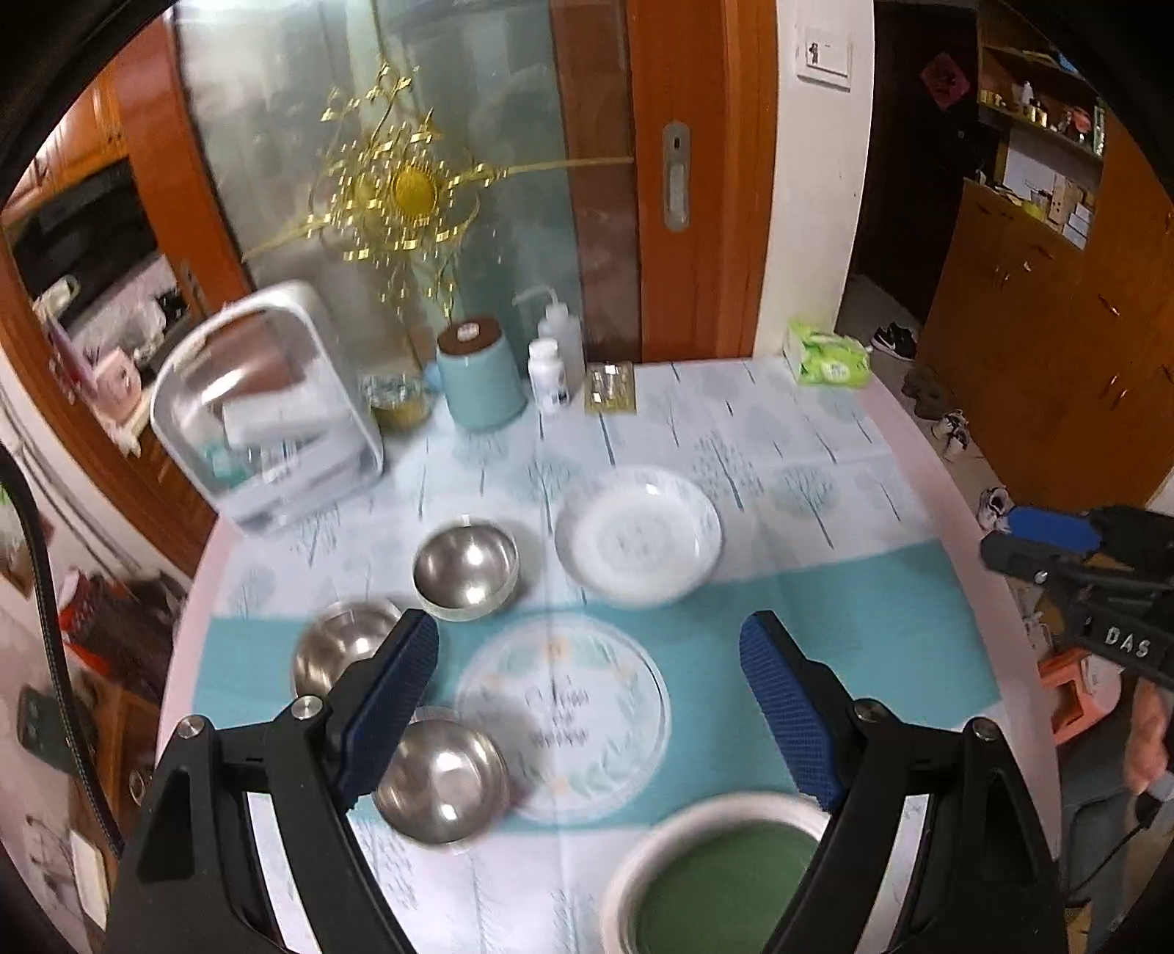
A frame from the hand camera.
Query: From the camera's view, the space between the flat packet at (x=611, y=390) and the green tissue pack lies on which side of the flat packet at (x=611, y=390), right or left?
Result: right
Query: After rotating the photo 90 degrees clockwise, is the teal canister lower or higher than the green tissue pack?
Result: higher
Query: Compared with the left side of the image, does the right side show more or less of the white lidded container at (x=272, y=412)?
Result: less
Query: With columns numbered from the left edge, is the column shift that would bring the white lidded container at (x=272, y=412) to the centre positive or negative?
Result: positive
